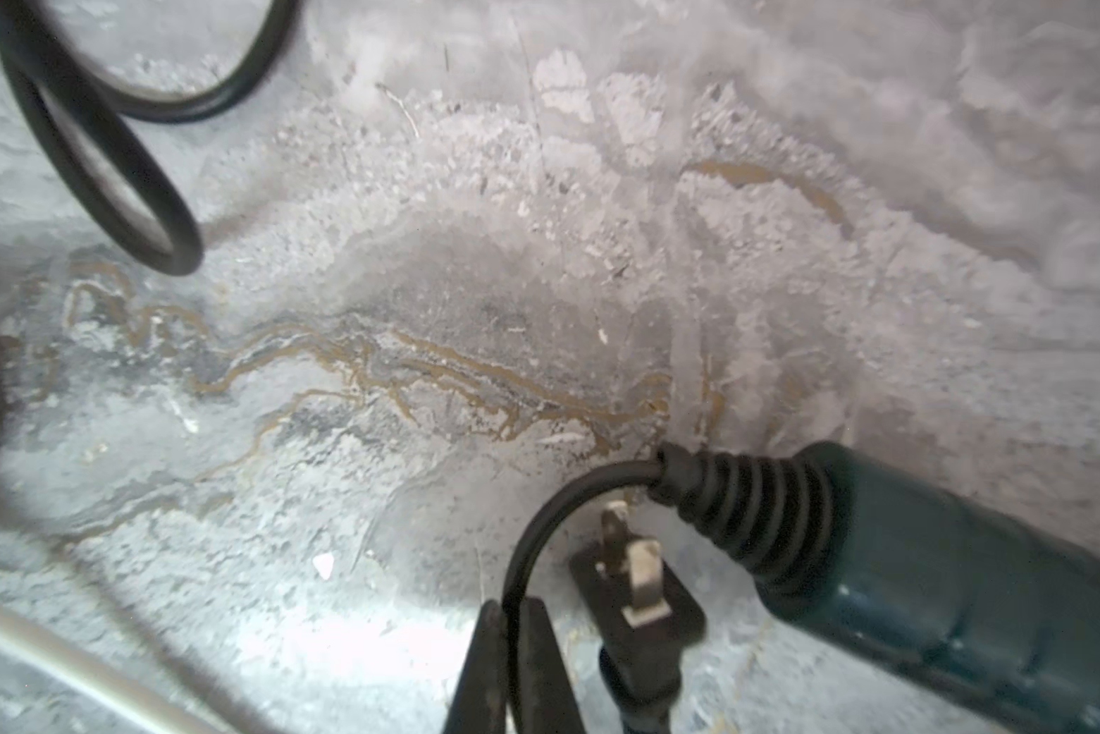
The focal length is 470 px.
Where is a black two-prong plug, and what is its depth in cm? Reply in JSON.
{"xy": [645, 608], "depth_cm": 10.0}
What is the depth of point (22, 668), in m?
0.127
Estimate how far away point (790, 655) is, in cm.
11.3
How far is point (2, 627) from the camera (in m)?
0.108
